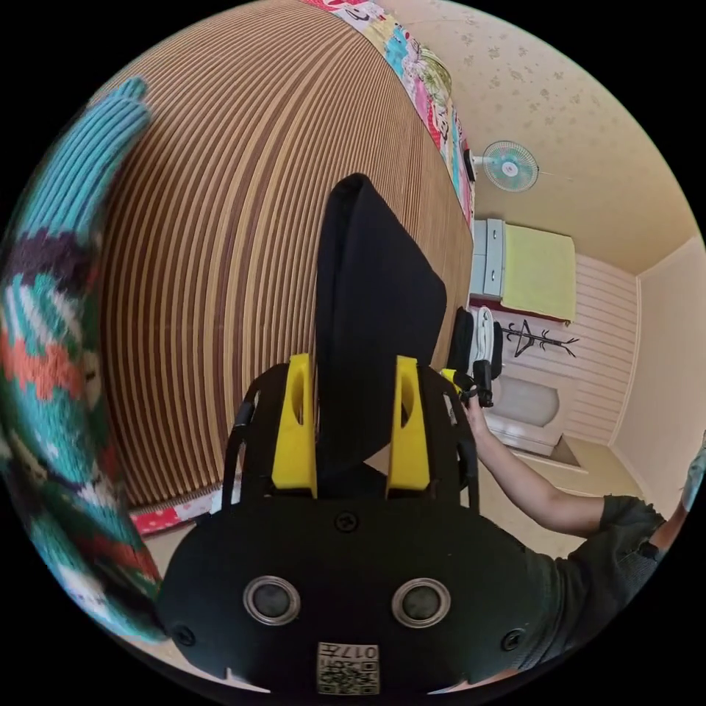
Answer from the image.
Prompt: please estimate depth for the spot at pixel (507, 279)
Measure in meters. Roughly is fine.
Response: Around 2.04 m.

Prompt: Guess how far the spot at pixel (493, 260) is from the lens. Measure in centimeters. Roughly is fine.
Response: Around 202 cm.

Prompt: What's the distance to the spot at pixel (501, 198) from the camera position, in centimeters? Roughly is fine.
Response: Around 150 cm.

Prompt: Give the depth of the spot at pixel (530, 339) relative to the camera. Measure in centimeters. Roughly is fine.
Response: Around 221 cm.

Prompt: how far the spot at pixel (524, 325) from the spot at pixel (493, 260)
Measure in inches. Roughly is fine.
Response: Around 38 in.

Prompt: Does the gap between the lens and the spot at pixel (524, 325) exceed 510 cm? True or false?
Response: False.

